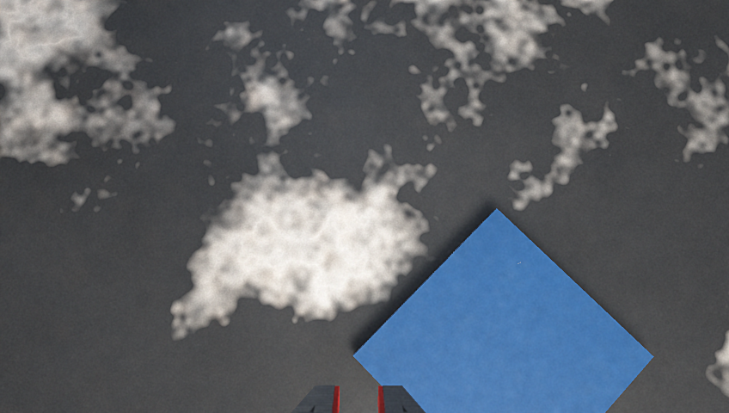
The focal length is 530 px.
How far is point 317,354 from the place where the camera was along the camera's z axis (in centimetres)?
22.2

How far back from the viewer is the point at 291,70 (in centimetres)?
24.5

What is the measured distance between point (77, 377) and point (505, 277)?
0.596ft

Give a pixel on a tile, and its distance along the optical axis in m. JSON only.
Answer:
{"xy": [503, 335], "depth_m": 0.216}

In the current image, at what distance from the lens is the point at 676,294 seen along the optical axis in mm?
227

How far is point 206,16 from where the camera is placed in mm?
250

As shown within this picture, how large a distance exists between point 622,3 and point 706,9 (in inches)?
1.55

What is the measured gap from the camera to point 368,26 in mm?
250

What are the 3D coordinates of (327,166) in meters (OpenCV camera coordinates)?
(-0.017, -0.018, 0.237)

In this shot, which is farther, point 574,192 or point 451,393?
point 574,192

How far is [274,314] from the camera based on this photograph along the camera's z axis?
0.23 meters

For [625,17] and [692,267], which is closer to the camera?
[692,267]

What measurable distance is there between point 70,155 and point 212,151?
0.06 metres

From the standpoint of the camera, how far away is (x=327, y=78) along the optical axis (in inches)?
9.64

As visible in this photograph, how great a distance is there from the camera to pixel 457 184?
0.773ft

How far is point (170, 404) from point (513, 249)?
6.12 inches

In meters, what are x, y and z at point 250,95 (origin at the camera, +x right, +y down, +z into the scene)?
(-0.052, -0.051, 0.243)
